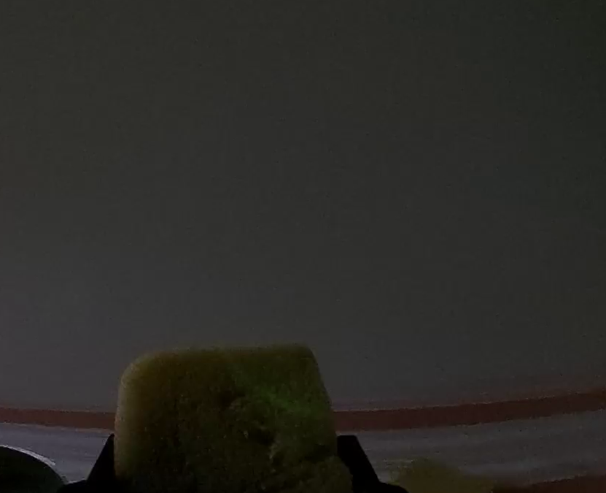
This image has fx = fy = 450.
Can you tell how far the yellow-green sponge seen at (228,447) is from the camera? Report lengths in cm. 8.9 cm
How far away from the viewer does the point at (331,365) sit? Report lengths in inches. 19.4 in
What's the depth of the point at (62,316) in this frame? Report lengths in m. 0.508 m
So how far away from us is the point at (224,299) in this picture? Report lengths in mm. 488 mm
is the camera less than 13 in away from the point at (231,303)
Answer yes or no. no
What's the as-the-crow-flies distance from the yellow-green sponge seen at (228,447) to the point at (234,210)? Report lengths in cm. 39.7 cm
